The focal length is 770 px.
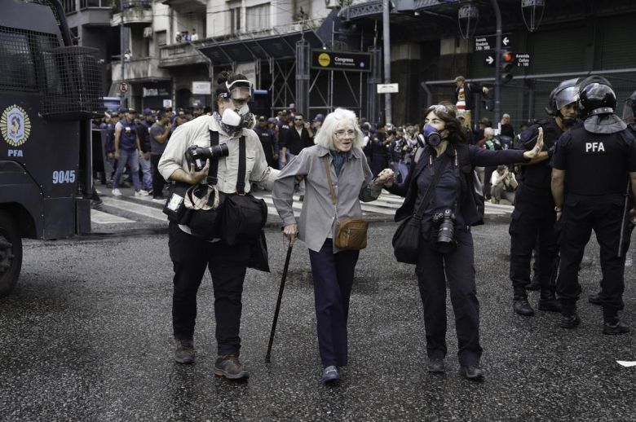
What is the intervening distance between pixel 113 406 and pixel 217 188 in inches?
56.4

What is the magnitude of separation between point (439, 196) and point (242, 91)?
1.42 m

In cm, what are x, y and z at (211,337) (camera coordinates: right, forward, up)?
(-80, 578, -95)

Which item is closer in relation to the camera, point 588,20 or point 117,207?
point 117,207

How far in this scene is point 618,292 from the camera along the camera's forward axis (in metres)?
6.09

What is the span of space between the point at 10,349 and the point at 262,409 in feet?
7.08

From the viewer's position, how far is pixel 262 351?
546 centimetres

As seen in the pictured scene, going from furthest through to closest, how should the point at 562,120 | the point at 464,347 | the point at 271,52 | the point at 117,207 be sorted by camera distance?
the point at 271,52, the point at 117,207, the point at 562,120, the point at 464,347

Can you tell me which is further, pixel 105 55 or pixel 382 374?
pixel 105 55

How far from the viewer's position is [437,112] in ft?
16.4

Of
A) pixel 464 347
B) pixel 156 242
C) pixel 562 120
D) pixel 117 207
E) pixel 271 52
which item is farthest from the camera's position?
pixel 271 52

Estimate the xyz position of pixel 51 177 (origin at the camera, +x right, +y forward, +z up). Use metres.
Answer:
(-2.51, 7.29, 0.32)

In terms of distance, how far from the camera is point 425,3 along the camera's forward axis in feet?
85.6

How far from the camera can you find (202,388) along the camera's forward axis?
15.3ft

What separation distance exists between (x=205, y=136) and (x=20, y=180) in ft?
9.43

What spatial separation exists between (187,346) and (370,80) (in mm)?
25490

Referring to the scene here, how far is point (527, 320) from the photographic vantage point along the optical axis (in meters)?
6.48

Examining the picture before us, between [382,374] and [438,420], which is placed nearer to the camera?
[438,420]

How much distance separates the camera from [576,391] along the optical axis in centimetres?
471

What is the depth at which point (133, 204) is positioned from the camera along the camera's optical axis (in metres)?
15.3

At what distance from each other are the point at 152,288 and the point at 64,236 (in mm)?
997

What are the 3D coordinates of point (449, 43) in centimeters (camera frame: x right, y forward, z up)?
(484, 2844, 616)

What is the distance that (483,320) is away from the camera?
645cm
